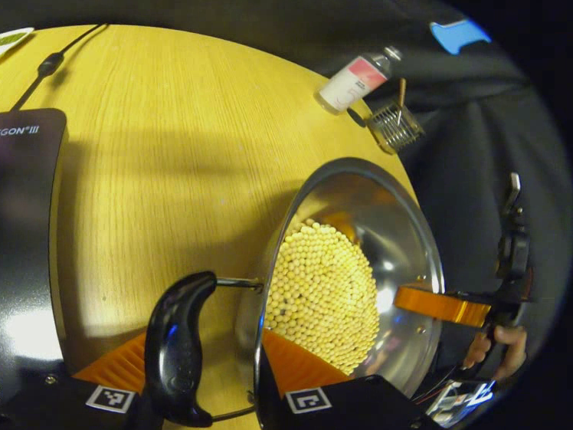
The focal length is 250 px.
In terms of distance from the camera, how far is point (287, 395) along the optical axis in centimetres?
6.2

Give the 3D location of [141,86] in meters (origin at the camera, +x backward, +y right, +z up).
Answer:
(-0.176, -0.126, 0.147)

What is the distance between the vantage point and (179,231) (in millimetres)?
159

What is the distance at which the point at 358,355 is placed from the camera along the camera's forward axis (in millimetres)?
208

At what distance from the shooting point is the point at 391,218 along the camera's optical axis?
0.818ft

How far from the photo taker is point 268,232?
0.690ft

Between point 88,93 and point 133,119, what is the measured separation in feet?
0.203

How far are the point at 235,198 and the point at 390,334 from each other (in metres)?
0.247

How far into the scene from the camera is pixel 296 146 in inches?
11.10

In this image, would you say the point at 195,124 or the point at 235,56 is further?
the point at 235,56

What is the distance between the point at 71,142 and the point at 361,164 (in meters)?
0.231

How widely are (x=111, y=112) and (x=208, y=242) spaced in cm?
15.3

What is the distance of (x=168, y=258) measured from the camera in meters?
0.149

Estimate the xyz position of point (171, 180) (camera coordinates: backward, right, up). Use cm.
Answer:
(-16.7, -8.5, 3.1)

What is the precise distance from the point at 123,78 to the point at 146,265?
0.208 metres

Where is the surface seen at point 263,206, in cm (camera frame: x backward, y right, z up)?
(-21.7, -2.0, 0.9)

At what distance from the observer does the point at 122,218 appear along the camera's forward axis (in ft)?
0.443

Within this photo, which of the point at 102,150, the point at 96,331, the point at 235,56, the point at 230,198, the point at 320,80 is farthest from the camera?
the point at 320,80

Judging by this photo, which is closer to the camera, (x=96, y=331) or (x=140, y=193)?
(x=96, y=331)

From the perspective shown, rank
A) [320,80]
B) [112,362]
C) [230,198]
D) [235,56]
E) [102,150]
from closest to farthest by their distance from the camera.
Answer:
[112,362] → [102,150] → [230,198] → [235,56] → [320,80]

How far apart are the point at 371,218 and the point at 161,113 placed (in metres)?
0.232

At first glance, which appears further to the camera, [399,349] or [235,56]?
[235,56]

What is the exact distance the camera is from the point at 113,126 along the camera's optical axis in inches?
5.87
